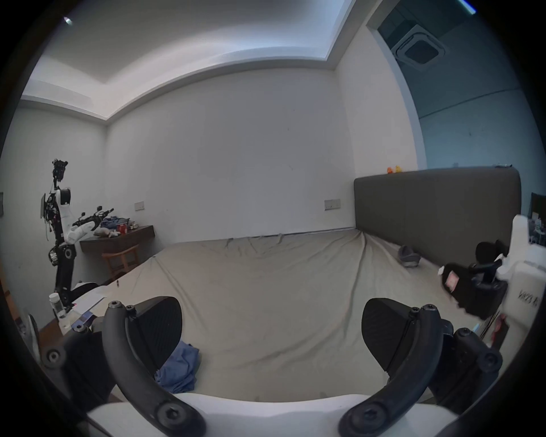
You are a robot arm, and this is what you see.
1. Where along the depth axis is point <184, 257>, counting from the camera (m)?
About 1.160 meters.
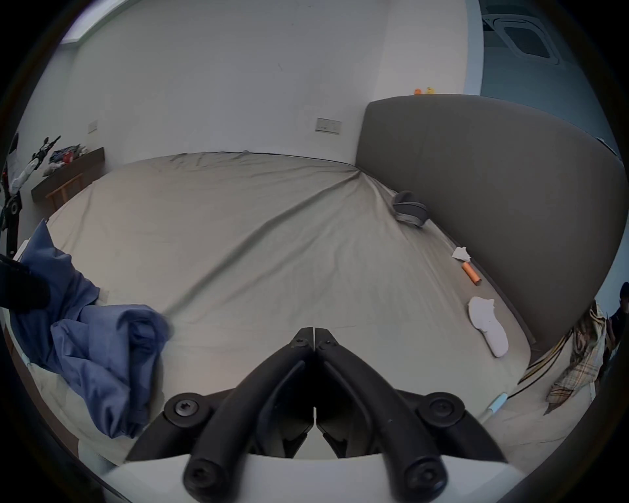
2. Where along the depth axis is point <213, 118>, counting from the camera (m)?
About 0.945 meters.
